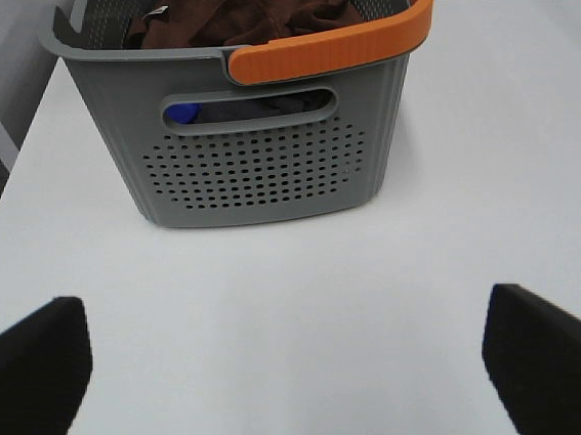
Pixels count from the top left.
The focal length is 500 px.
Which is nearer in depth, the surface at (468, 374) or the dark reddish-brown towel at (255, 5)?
the surface at (468, 374)
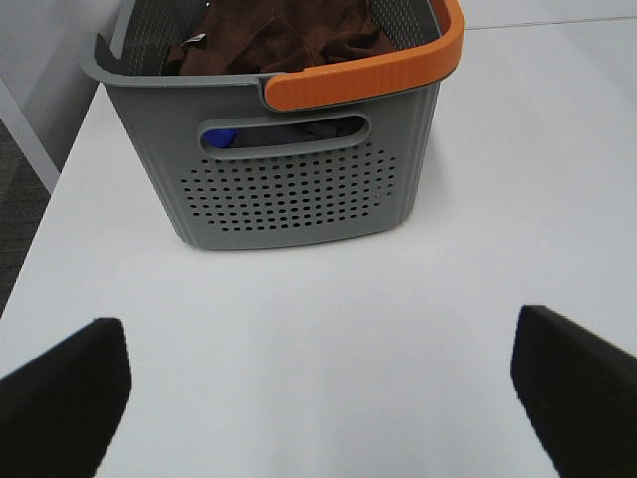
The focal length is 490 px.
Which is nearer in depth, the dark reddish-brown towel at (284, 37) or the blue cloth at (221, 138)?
the blue cloth
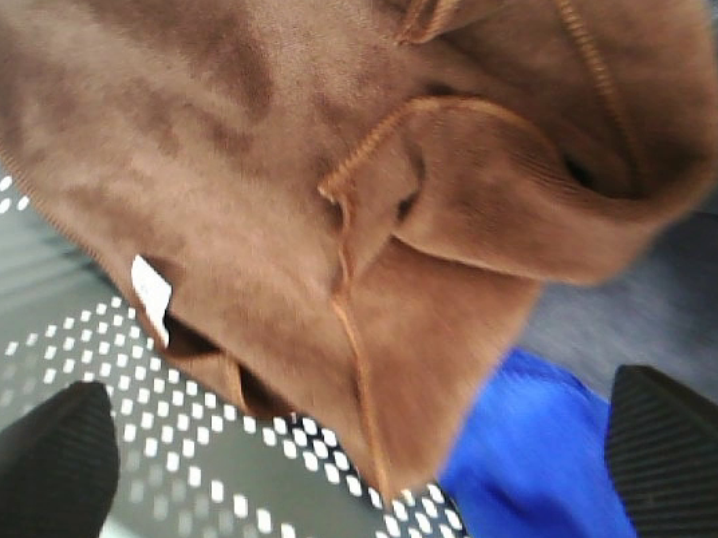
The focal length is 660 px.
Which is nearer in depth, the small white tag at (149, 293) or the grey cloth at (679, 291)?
the grey cloth
